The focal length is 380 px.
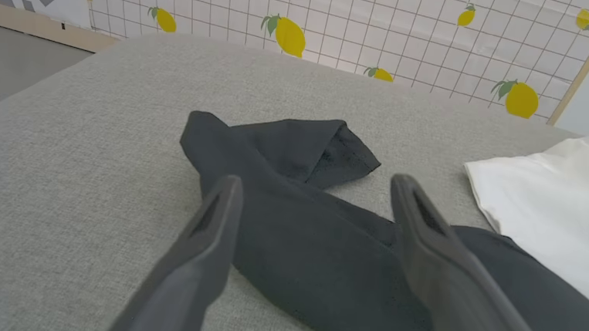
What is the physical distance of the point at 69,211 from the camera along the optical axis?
228 millimetres

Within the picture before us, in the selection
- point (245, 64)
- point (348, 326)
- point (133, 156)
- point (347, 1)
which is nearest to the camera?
point (348, 326)

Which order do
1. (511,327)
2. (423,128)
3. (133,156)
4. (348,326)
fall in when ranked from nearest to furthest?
(511,327), (348,326), (133,156), (423,128)

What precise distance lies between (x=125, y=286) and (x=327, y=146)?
0.15 metres

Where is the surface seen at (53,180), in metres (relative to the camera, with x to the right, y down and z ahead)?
(-0.158, 0.010, 0.246)

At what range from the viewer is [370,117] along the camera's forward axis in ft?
1.16

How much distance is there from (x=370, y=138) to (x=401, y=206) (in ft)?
0.75

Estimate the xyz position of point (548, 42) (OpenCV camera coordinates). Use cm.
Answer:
(56.2, -27.5, 80.6)

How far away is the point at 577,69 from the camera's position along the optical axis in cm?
82.1

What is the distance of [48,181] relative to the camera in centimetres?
24.6

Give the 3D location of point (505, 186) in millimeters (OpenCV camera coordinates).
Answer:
(158, 15, 278)

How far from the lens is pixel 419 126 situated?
0.36 metres

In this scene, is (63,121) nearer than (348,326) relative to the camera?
No

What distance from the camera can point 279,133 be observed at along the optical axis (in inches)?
9.98

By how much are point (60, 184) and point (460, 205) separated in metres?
0.28

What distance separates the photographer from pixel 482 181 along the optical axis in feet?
0.91

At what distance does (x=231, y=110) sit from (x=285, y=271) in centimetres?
17.3

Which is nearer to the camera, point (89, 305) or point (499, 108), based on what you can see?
point (89, 305)

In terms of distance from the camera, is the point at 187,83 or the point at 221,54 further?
the point at 221,54

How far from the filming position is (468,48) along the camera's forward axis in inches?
33.73

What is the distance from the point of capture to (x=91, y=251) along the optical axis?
209mm

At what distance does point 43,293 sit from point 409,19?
34.13 inches

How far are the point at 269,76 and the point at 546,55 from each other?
2.442 feet
